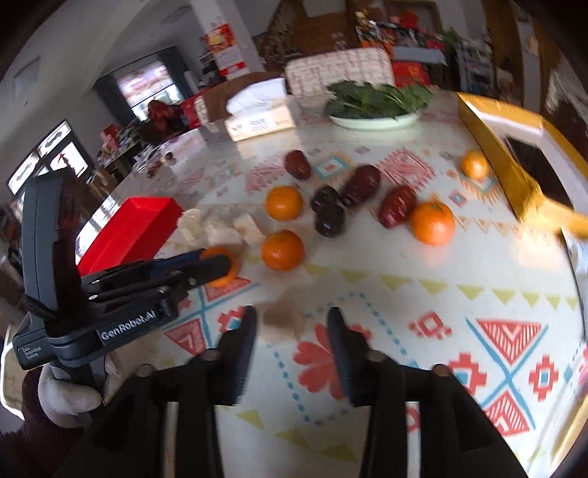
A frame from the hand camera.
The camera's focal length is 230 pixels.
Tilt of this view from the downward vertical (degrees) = 45
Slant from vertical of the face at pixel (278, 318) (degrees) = 90
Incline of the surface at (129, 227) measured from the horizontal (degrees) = 1
